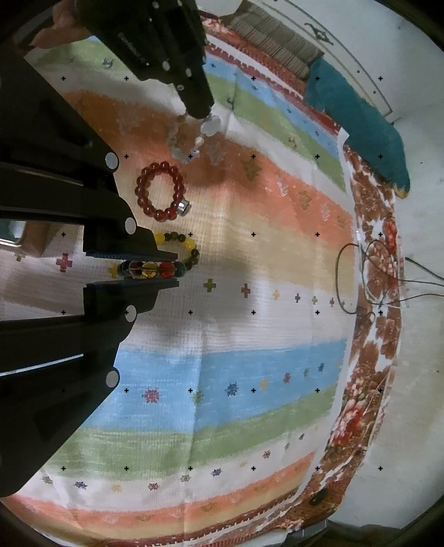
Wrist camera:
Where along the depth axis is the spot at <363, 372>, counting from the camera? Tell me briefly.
Looks like 48.0 centimetres.
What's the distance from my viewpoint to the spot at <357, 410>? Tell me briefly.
Roughly 46.2 centimetres.
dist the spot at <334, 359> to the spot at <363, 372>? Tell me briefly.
~21.4 centimetres
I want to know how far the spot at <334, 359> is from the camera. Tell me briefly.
The depth is 40.4 centimetres.
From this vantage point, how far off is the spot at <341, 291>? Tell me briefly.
That's 41.8 centimetres.
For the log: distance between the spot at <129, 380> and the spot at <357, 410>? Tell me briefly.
About 68.5 centimetres apart.
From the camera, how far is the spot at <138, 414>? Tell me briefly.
Around 19.6 centimetres.
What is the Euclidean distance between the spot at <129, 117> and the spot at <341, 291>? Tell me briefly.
About 51.2 centimetres.
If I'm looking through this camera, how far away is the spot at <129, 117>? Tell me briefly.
I'd estimate 20.0 centimetres.
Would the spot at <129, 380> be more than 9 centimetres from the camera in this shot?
Yes.
